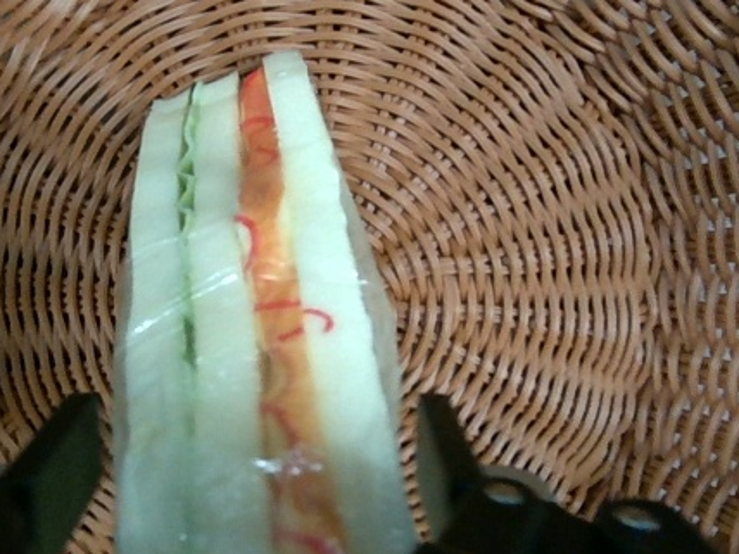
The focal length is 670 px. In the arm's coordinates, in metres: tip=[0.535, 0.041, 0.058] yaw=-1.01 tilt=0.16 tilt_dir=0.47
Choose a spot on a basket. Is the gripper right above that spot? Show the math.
Basket: pixel (589, 100)
Spot straight below the gripper: (262, 414)
Gap right in the picture ≈ 0.100 m
Gap up in the picture ≈ 0.082 m
Picture right, in the arm's axes = (cos(yaw), sin(yaw)) = (cos(-1.01), sin(-1.01)) = (0.532, -0.847)
Picture up, in the arm's axes = (-sin(yaw), cos(yaw)) = (0.847, 0.532)
Move = gap right × picture right + gap up × picture up = 0.100 × (0.532, -0.847) + 0.082 × (0.847, 0.532) = (0.123, -0.041) m
Goal = tip + move = (0.535, 0.041) + (0.123, -0.041) = (0.658, 0.000) m
Length of the move = √(0.123² + (-0.041)²) = 0.130 m
Lined up (within 0.02 m)? 0.130 ≥ 0.02, so no
